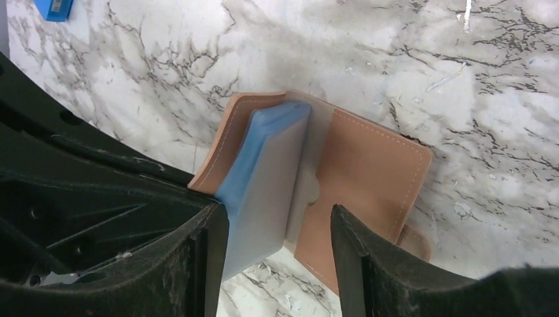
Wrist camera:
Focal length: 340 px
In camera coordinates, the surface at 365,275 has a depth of 8.0 centimeters.
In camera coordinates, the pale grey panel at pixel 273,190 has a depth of 18.5 centimeters.
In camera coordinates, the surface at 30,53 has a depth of 44.1 centimeters.
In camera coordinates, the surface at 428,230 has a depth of 17.3 centimeters.
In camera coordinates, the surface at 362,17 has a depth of 17.4 centimeters.
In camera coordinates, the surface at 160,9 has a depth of 26.9 centimeters.
